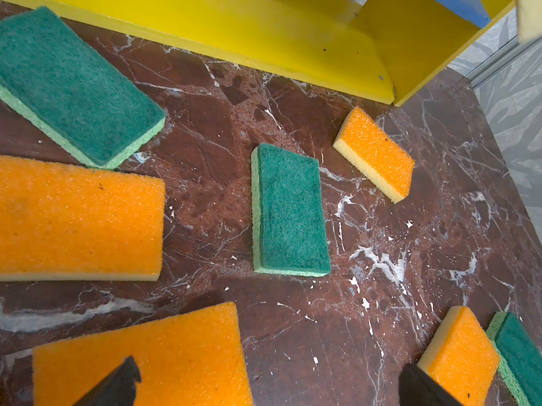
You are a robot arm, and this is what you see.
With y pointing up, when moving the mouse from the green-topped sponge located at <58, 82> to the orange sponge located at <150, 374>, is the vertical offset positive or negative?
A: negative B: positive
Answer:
A
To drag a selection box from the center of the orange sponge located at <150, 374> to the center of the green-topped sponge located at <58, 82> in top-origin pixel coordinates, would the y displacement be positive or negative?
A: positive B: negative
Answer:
B
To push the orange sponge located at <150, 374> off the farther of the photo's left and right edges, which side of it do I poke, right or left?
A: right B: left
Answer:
B
